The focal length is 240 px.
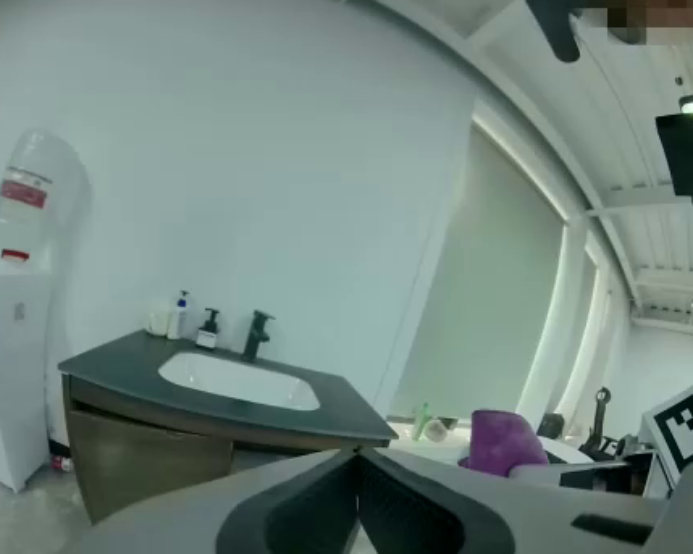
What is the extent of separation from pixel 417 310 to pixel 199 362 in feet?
3.138

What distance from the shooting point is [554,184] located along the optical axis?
1.783 metres

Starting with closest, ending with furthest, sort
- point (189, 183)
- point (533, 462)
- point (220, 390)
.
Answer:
point (533, 462), point (220, 390), point (189, 183)

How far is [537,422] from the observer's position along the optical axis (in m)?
1.728

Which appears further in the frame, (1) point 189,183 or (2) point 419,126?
(2) point 419,126

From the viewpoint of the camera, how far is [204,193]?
854mm

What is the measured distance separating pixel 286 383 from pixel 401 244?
30.69 inches

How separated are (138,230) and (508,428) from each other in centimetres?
114.9

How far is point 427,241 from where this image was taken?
1.180m

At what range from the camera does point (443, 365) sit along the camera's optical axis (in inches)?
55.22

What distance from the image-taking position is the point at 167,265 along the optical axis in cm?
79.5

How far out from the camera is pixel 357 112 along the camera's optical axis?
42.59 inches

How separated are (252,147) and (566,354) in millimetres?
3298

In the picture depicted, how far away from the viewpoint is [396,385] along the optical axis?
1.095 meters

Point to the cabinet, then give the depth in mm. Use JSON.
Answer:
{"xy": [138, 456], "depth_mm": 340}

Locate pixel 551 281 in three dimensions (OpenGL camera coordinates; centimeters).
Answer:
(190.4, 3.6, -190.3)

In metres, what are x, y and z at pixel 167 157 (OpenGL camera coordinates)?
(-0.678, 0.490, -0.808)

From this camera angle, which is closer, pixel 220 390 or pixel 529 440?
pixel 529 440
